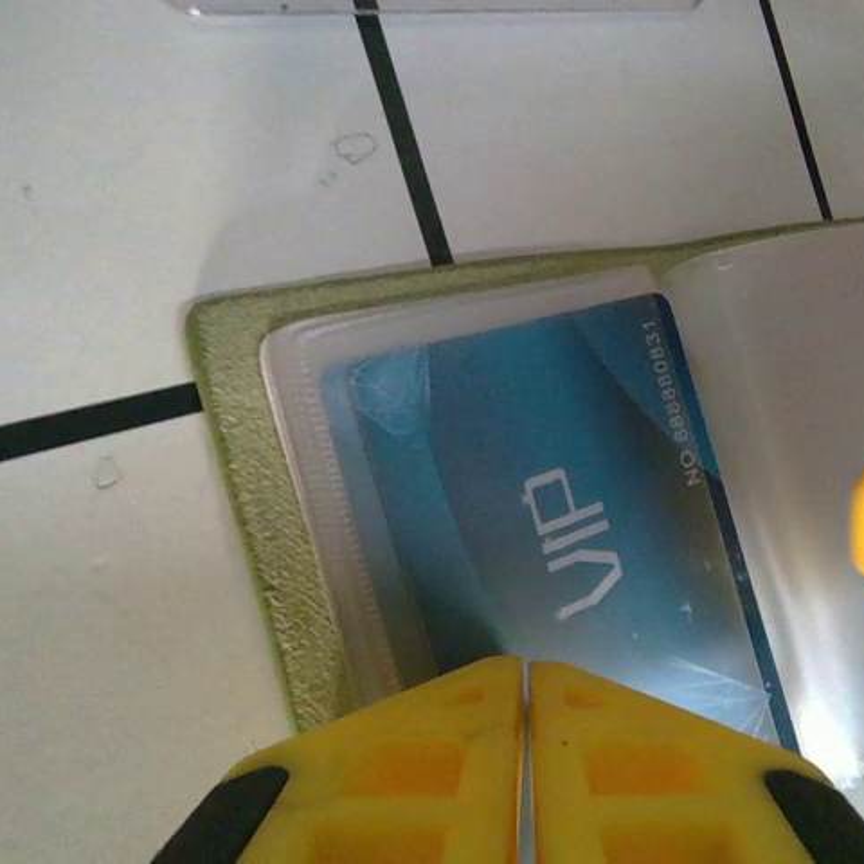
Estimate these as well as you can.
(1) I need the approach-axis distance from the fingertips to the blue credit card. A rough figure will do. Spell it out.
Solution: two centimetres
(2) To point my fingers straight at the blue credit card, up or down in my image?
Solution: up
